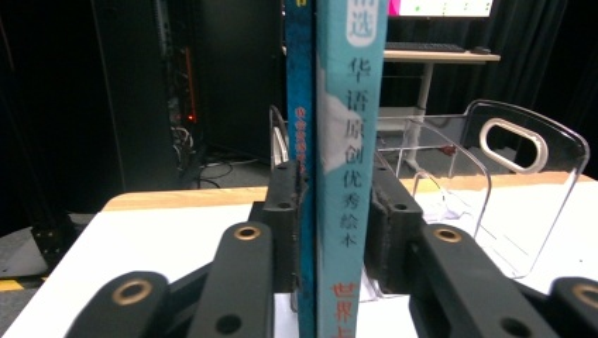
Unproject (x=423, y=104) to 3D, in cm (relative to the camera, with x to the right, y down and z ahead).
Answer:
(77.6, -40.5, 190.9)

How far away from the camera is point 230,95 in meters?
1.773

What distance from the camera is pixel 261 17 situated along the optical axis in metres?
1.469

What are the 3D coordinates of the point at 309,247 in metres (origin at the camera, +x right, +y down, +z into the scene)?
(0.004, 0.028, 0.112)

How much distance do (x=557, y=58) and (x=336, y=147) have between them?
1572 mm

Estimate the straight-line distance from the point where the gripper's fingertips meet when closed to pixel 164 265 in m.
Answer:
0.262

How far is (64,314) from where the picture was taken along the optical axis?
0.254m

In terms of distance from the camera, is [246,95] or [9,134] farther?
[246,95]

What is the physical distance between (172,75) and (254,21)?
585 mm

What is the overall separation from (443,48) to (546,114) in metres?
0.566

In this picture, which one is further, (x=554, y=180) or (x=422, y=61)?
(x=422, y=61)

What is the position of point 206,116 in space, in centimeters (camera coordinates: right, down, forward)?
(-58.6, -33.7, 192.9)

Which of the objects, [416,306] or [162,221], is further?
[162,221]

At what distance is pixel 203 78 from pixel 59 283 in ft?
5.623

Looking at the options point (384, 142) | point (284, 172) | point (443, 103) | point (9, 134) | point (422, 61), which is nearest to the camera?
point (284, 172)

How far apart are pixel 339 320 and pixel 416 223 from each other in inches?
1.27

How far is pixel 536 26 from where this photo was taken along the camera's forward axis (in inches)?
80.50

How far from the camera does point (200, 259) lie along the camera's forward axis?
0.315 m

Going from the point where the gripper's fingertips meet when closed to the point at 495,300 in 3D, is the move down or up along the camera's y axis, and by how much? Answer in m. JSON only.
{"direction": "down", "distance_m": 0.020}

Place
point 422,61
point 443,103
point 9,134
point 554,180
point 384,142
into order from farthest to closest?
1. point 443,103
2. point 422,61
3. point 9,134
4. point 384,142
5. point 554,180

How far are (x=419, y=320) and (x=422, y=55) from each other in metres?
1.554

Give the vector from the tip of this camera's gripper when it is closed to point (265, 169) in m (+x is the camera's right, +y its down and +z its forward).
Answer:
(-0.223, -0.001, 1.832)

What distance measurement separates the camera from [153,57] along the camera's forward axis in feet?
4.094

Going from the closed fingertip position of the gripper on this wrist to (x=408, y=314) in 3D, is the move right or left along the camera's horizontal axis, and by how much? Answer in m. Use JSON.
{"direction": "right", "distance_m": 0.083}

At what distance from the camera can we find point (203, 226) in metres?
0.366

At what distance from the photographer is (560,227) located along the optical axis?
376 mm

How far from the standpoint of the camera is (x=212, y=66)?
177.1 centimetres
